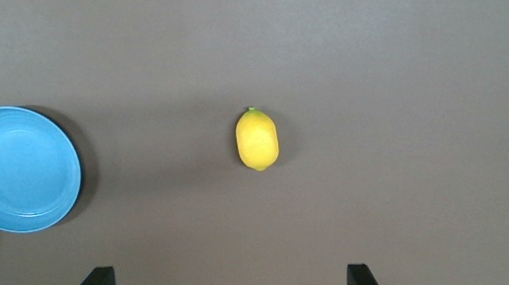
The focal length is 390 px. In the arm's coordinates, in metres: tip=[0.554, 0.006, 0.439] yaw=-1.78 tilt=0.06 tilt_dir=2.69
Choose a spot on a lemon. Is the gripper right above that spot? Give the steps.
Lemon: pixel (257, 140)
Going straight down, the gripper lands at: (252, 119)
Error right in the image ≈ 0.008 m
Error up in the image ≈ -0.027 m
Image right, in the arm's axes = (cos(yaw), sin(yaw)) = (cos(-1.78), sin(-1.78)) = (-0.208, -0.978)
Image up, in the arm's axes = (-sin(yaw), cos(yaw)) = (0.978, -0.208)
Move = error right * image right + error up * image up = 0.008 * (-0.208, -0.978) + (-0.027) * (0.978, -0.208) = (-0.028, -0.002) m
New position = tip + move = (0.554, 0.006) + (-0.028, -0.002) = (0.526, 0.004) m
Length of the move = sqrt((-0.028)^2 + (-0.002)^2) = 0.028 m
Lined up (within 0.02 m)? 0.028 >= 0.02, so no
